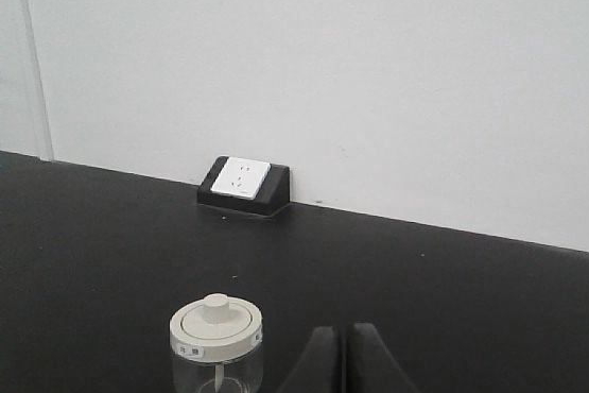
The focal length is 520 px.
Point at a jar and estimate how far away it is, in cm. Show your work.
Location: (215, 331)
Endpoints: (172, 353), (262, 353)
Size in pixels = 262 - 172 = 90 px
Actual size ≈ 7.7 cm
Depth = focal length × actual size / size in pixels = 520 × 7.7 / 90 = 44.5 cm
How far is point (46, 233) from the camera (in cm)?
82.2
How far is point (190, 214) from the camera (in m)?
0.917
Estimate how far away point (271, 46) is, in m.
0.903
